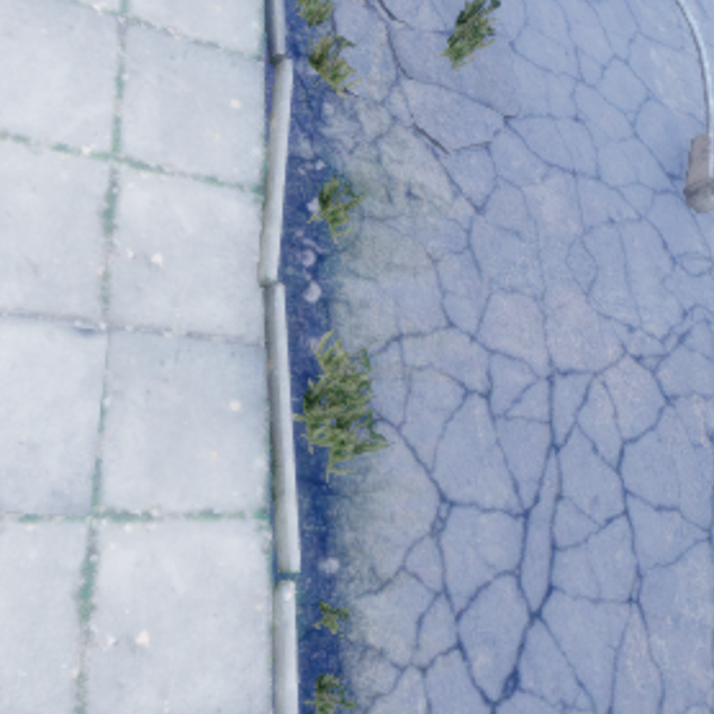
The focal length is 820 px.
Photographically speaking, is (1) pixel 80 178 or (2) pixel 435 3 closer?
(1) pixel 80 178

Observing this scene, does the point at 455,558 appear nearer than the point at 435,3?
Yes

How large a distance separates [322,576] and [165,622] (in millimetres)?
948

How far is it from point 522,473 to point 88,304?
319 cm

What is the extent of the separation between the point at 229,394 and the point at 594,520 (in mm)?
2987

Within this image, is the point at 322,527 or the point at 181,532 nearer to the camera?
the point at 181,532

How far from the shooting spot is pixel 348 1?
19.5ft

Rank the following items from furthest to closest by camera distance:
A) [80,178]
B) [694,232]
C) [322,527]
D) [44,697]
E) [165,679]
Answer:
[694,232] > [322,527] > [80,178] > [165,679] > [44,697]

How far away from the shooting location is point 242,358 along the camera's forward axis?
4861 millimetres

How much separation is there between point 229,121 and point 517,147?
2.68 metres

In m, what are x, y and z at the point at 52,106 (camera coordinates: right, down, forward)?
(-1.75, -1.45, 4.53)

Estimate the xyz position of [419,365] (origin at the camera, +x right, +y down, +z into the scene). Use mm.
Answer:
(419, 29, 5604)

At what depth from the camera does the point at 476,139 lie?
635 cm

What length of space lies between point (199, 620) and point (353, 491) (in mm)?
1180

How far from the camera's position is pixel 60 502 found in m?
4.08

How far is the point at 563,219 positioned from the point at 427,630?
3.51 meters

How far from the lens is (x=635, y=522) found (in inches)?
253

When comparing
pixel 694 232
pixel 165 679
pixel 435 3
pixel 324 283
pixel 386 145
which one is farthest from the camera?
pixel 694 232

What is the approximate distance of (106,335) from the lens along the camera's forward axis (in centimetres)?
441

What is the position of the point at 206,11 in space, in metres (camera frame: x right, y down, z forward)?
(-1.02, -2.35, 5.28)

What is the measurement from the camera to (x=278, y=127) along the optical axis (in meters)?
5.23

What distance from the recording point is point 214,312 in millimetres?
4820

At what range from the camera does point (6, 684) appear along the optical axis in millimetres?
3833
